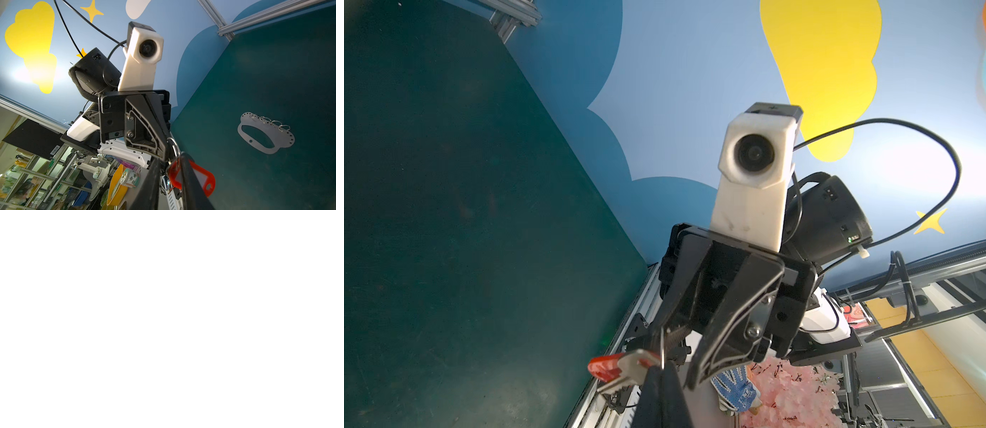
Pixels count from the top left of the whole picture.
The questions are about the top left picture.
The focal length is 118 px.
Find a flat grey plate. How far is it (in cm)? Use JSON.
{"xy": [245, 119], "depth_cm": 40.7}
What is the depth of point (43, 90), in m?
0.607
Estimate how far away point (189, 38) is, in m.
0.735
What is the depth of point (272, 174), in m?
0.284
